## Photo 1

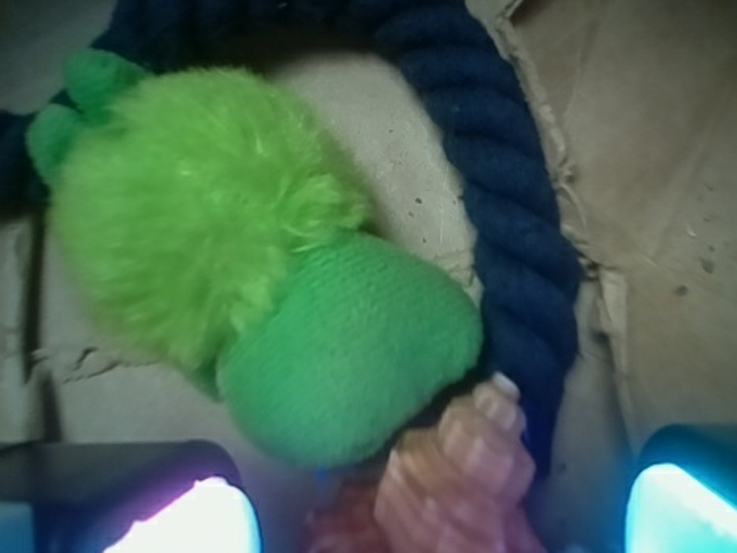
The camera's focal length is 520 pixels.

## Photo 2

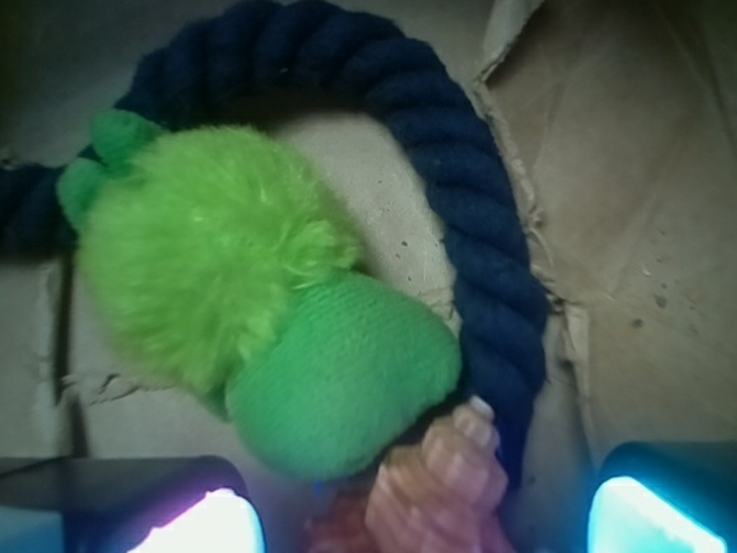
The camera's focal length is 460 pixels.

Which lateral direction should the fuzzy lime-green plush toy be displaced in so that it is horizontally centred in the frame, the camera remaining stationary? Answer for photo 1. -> Right.
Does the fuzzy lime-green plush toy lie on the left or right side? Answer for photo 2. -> Left.
